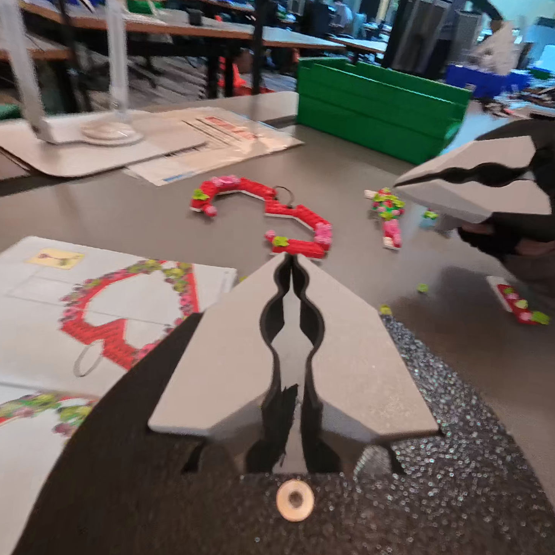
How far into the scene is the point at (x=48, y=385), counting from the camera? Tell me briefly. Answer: 0.17 m, roughly.
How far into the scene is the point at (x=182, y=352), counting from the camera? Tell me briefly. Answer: 0.08 m, roughly.
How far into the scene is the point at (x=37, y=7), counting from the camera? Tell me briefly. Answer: 1.33 m, roughly.
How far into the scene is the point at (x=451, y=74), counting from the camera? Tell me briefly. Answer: 1.60 m, roughly.
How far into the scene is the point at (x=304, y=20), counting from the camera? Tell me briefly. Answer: 4.65 m, roughly.
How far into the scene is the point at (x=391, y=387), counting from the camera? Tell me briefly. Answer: 0.07 m, roughly.
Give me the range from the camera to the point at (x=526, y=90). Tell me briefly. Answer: It's 1.84 m away.
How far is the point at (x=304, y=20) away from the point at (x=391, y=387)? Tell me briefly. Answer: Approximately 5.98 m.
